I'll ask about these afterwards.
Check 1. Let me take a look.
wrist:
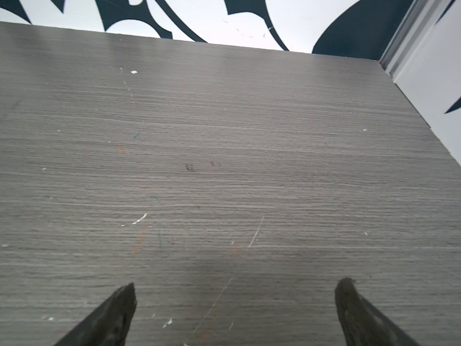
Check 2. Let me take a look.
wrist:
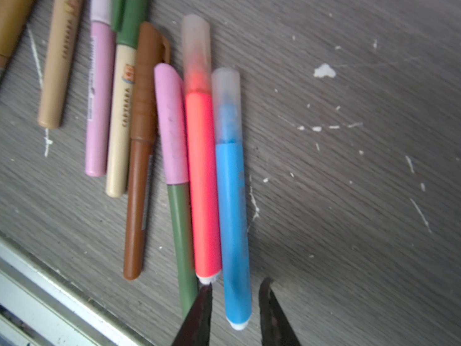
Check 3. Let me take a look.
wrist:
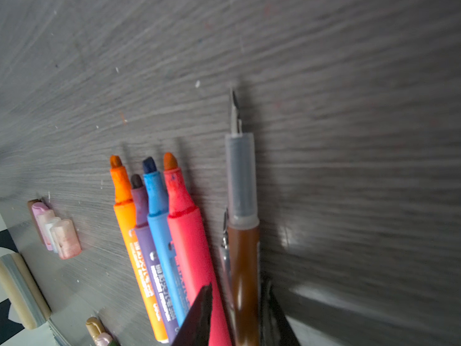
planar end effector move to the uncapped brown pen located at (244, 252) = Right: 0 cm and up: 3 cm
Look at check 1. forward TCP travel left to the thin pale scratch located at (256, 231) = 7 cm
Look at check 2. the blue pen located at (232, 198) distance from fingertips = 4 cm
